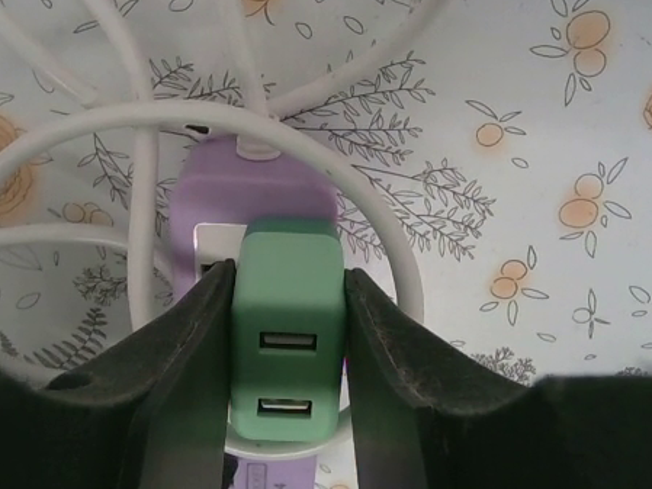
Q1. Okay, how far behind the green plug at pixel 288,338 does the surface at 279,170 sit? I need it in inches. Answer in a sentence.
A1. The surface at 279,170 is farther from the camera than the green plug at pixel 288,338 by 1.2 in.

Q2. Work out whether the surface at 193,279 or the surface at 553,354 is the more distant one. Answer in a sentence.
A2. Seen from the camera, of the surface at 193,279 and the surface at 553,354 the further one is the surface at 553,354.

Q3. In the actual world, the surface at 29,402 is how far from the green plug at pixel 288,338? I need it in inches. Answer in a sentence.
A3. The green plug at pixel 288,338 lies at a distance from the surface at 29,402 of about 3.8 in.

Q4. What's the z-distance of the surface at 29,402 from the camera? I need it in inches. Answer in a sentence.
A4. Relative to the camera, the surface at 29,402 sits at a depth of 1.3 in.

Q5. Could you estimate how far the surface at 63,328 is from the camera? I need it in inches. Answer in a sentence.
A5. Seen from the camera, the surface at 63,328 lies at a depth of 9.0 in.

